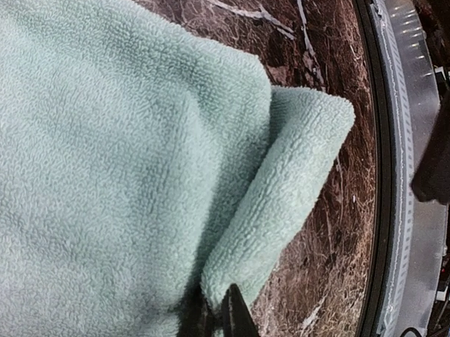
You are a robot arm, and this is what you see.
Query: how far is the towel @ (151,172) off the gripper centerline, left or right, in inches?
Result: left 0.9 in
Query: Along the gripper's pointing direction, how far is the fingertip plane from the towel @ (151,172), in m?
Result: approximately 0.010 m
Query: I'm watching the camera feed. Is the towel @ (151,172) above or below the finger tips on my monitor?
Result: above
